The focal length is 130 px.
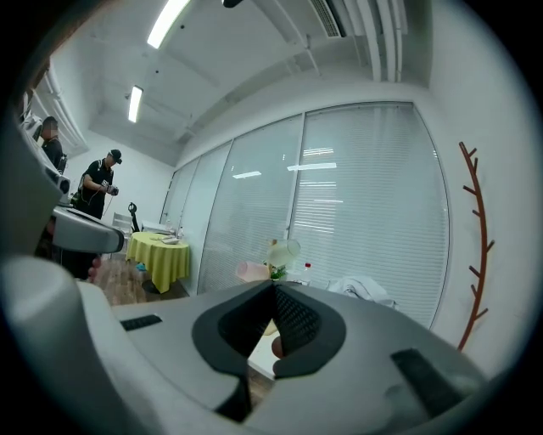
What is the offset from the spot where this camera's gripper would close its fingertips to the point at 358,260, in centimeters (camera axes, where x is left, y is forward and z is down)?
(-50.5, 52.9, 21.1)

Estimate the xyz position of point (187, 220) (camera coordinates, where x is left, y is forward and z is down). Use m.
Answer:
(1.424, 1.909, 0.097)

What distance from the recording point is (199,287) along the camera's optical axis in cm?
136.6

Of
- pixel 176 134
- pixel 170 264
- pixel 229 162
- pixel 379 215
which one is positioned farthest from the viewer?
pixel 176 134

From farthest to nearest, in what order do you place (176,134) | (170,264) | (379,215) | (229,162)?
(176,134) → (229,162) → (170,264) → (379,215)

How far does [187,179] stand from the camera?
2.378 meters

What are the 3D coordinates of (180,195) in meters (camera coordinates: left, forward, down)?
(1.987, 2.404, -0.408)

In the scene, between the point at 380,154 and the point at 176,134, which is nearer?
the point at 380,154

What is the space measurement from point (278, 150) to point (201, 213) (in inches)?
51.84

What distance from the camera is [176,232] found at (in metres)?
1.957

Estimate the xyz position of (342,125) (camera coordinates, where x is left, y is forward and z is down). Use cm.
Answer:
(-58.4, 86.1, -74.6)

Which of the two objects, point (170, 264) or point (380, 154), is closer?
point (380, 154)

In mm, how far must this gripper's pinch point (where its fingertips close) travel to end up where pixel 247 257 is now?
1028

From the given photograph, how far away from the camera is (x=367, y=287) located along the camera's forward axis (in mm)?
462

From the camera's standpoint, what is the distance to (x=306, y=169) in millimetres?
954

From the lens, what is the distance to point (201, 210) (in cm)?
168.2

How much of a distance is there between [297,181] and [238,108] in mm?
2095

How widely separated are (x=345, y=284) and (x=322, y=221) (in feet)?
1.337

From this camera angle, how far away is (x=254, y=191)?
3.898 ft

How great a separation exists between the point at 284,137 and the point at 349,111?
652 millimetres

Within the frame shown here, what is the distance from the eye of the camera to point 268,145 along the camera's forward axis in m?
1.244

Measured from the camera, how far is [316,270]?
0.754 metres

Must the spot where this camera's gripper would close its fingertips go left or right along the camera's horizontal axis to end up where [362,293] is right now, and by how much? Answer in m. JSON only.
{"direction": "right", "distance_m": 0.418}

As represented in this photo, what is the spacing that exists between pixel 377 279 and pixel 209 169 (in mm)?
2297

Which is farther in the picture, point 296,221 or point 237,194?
point 237,194

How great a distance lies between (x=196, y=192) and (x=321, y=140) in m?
1.953

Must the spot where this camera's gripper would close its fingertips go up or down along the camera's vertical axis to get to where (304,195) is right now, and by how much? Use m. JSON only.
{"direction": "up", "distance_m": 0.192}
